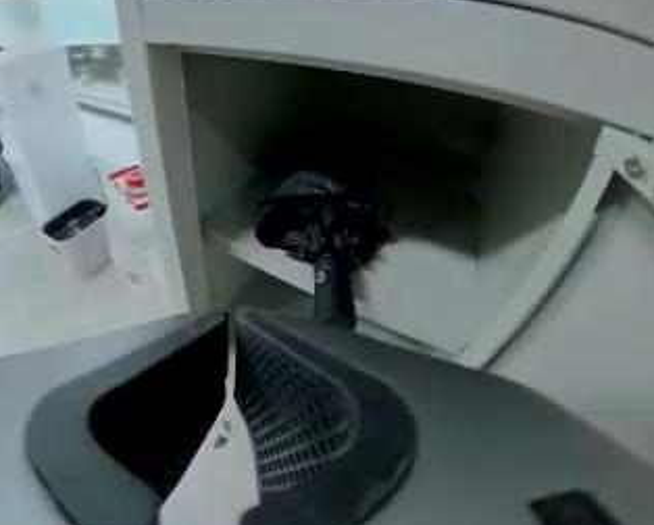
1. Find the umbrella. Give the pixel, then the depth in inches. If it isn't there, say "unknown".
<321, 221>, 11 inches
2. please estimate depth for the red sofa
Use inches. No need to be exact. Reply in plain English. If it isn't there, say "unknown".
unknown
